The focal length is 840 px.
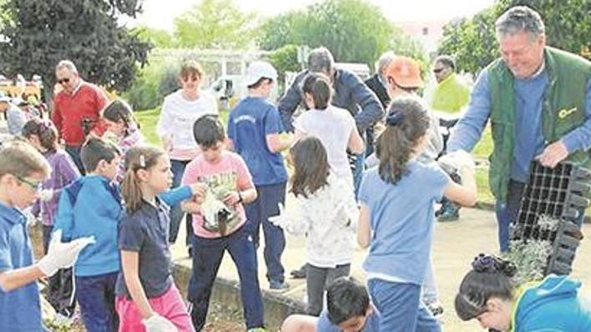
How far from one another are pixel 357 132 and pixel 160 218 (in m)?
2.33

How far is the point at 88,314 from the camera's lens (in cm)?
460

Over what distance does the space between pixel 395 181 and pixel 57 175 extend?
3274 millimetres

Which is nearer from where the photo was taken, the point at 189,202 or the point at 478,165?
the point at 189,202

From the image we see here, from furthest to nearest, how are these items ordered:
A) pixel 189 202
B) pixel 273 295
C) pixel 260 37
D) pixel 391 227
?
pixel 260 37
pixel 273 295
pixel 189 202
pixel 391 227

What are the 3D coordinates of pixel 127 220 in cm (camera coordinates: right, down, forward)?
(-81, 26, 403)

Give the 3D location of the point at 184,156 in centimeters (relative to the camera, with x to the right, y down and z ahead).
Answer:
(-95, -8, 715)

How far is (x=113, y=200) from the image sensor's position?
463cm

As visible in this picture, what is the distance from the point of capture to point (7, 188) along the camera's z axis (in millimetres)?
3495

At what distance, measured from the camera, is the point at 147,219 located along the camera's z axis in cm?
405

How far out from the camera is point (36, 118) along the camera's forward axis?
7.24 m

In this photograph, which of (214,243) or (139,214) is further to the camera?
(214,243)

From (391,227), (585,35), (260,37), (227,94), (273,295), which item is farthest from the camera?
(260,37)

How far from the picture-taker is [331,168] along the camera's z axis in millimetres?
5577

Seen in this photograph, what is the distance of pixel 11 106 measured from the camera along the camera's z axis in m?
12.0

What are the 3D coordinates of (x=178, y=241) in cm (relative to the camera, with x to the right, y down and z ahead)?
(-117, 76, 838)

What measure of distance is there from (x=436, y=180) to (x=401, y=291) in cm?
51

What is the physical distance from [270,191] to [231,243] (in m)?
1.03

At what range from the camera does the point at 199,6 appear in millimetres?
71147

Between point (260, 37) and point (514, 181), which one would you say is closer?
point (514, 181)

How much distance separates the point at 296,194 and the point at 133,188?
101 cm

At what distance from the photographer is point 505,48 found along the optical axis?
3.97m

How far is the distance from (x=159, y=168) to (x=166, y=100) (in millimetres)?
3111
